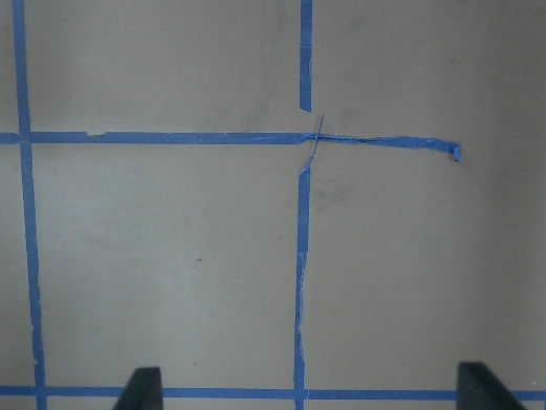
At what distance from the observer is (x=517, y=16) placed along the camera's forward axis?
40.5cm

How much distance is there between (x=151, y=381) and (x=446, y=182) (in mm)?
354

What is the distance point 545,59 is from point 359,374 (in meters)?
0.32

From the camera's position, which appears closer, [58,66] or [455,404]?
[58,66]

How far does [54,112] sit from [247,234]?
0.651 feet

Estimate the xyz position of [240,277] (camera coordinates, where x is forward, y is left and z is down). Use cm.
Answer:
(44.4, 3.0, 6.6)

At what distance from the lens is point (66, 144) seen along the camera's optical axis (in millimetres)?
423

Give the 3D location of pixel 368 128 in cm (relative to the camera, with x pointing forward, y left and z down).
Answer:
(42.1, -8.2, -6.7)

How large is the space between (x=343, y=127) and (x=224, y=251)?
0.502 feet

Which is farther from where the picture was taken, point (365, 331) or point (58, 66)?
point (365, 331)

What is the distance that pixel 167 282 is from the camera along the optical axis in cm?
44.5

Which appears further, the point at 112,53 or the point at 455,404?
the point at 455,404

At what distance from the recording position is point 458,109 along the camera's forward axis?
1.372ft

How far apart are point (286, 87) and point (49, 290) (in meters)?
0.28

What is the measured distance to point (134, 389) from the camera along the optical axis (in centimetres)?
13.0

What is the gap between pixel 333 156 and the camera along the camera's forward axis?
0.42 metres

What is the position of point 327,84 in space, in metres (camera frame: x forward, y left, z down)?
(0.415, -0.046, -0.103)

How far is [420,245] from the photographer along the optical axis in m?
0.44

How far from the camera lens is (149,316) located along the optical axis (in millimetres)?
451

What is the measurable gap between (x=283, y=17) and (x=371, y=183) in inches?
6.32

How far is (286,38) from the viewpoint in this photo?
1.340ft
